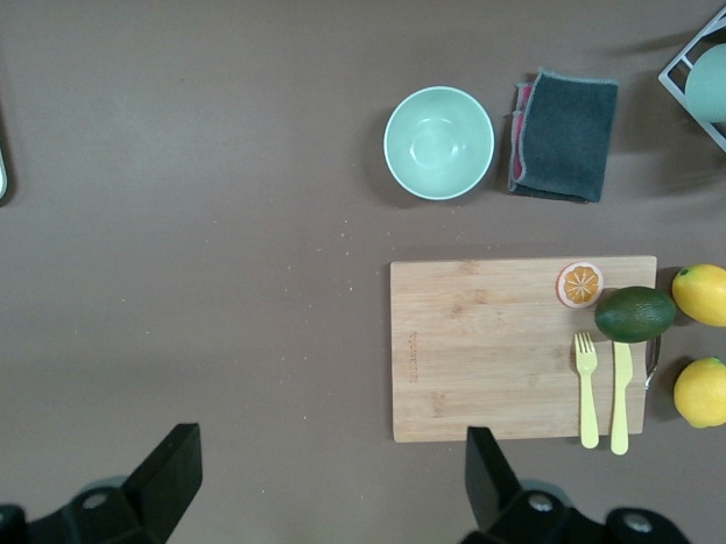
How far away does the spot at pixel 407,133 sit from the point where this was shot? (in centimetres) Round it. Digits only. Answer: 52
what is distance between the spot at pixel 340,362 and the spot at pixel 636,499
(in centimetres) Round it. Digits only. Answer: 45
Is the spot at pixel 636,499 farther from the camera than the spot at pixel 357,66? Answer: yes
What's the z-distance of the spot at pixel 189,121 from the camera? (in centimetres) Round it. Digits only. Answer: 54
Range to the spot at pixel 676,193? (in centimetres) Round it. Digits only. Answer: 54
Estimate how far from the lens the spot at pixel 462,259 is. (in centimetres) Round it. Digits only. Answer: 56
